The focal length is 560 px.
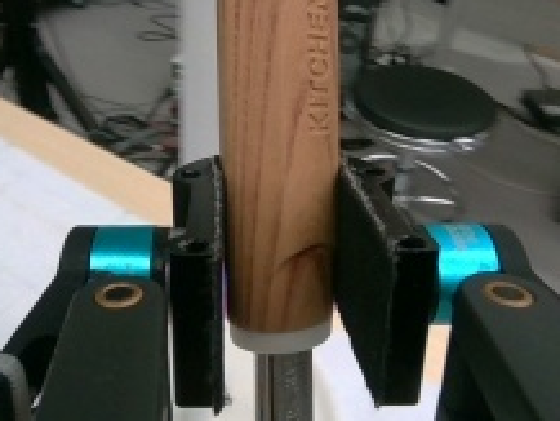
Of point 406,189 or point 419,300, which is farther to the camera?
point 406,189

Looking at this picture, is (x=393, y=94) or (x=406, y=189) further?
(x=406, y=189)

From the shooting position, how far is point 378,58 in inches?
89.40

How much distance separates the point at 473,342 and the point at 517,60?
265.8 cm

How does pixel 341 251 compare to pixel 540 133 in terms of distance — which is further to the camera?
pixel 540 133

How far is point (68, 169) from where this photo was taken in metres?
0.649

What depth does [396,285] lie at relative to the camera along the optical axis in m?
0.076

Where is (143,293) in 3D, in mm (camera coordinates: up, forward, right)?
(-11, 71, -18)

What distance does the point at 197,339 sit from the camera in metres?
0.080

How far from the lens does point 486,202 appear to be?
169.7 centimetres

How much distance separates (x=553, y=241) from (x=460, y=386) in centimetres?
167.4

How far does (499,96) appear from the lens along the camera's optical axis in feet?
7.188

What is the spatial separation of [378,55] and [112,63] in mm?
1063

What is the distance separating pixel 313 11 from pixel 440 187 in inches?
60.42

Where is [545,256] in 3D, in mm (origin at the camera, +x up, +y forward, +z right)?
(-118, 1545, 685)

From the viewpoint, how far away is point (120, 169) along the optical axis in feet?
2.146

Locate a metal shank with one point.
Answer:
[282, 417]

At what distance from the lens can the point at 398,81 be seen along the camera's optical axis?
4.307 ft
